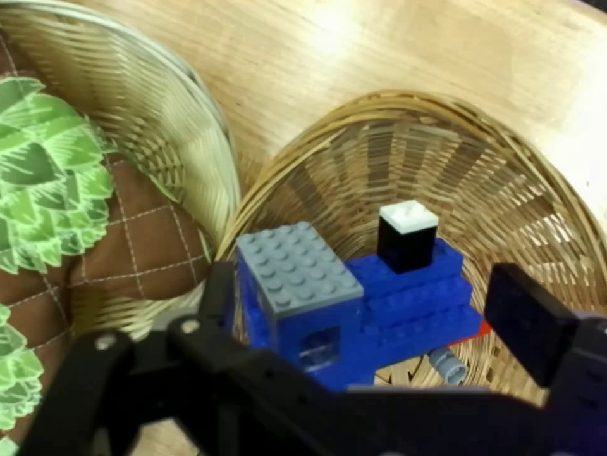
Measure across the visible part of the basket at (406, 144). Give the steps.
Physical size ≈ 12.4 cm
Edge pixels: (269, 164), (600, 230)
Apparent size = √((600 − 269)² + (230 − 164)²) = 338 px
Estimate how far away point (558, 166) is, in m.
0.223
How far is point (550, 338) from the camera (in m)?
0.126
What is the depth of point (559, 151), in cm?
22.1
